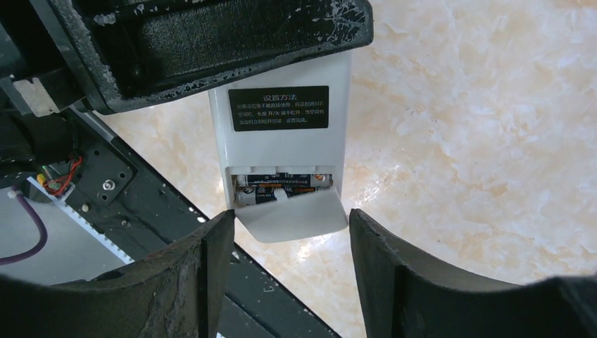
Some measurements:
Prompt: How far in front of the end effector tip, along its axis, is the dark label at (291, 107)?
Response: roughly 1.4 centimetres

Prompt: Is the dark label at (291, 107) left or right of the gripper, and by how much?
Response: right: 0.1 centimetres

